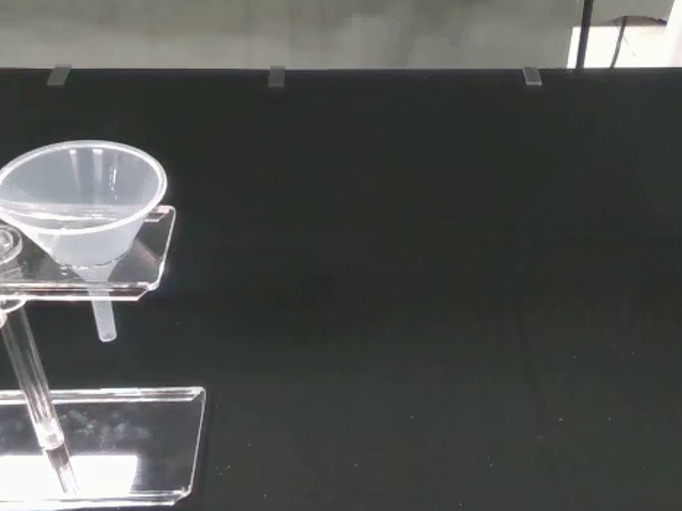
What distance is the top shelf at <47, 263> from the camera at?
The top shelf at <47, 263> sits about 19.6 in away.
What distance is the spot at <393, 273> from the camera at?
The spot at <393, 273> sits about 30.1 in away.
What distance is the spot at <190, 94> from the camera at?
The spot at <190, 94> sits about 40.0 in away.
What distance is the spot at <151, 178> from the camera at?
The spot at <151, 178> sits about 19.9 in away.
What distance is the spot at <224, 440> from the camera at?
The spot at <224, 440> sits about 24.6 in away.
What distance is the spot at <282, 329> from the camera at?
The spot at <282, 329> sits about 28.0 in away.
